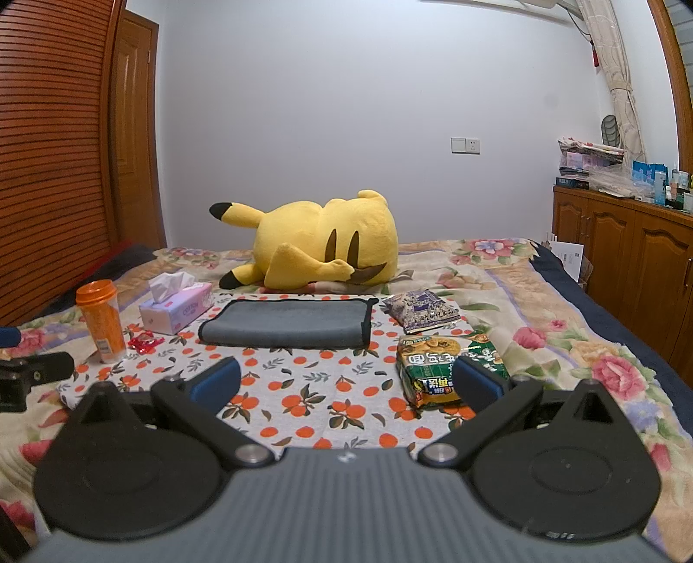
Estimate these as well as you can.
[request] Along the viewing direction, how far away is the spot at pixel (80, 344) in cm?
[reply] 52 cm
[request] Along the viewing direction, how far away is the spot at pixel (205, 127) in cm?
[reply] 175 cm
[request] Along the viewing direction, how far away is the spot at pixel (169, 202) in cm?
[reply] 195 cm
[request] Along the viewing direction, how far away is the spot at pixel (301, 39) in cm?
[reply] 151 cm
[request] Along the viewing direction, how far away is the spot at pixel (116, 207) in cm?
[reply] 94 cm
